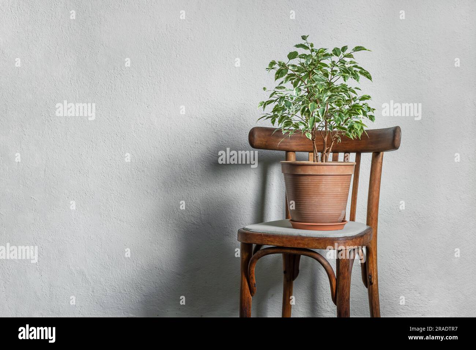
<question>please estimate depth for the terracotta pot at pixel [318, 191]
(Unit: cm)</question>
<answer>188.3 cm.</answer>
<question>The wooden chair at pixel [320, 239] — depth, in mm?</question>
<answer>1800 mm.</answer>
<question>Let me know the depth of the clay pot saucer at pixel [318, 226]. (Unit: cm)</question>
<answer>189.7 cm.</answer>
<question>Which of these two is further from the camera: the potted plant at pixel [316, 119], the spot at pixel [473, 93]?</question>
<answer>The spot at pixel [473, 93].</answer>
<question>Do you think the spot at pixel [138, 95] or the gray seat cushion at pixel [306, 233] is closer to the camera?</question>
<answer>The gray seat cushion at pixel [306, 233].</answer>
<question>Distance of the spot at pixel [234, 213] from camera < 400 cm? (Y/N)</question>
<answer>Y.</answer>
